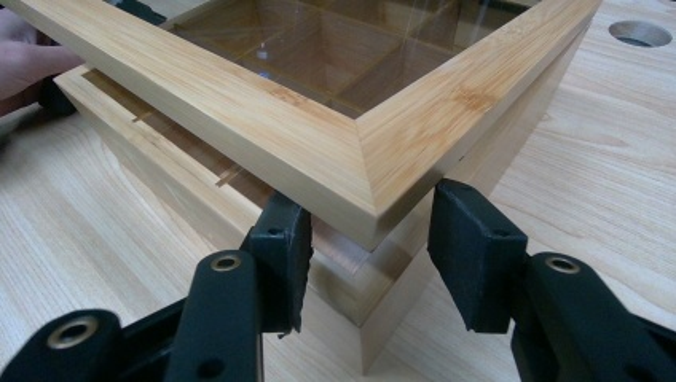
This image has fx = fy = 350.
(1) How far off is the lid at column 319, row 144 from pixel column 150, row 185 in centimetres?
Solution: 17.6 centimeters.
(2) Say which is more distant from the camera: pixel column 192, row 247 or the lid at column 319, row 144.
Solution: Pixel column 192, row 247.
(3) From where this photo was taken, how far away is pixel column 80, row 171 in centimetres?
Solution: 25.8 centimeters.
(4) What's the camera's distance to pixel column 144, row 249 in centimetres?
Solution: 21.2 centimeters.
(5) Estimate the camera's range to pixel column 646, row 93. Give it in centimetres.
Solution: 27.0 centimeters.
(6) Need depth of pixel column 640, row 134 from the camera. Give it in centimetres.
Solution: 24.4 centimeters.
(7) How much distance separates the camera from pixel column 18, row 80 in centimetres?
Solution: 24.1 centimeters.
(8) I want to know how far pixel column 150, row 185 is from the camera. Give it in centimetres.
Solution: 22.1 centimeters.
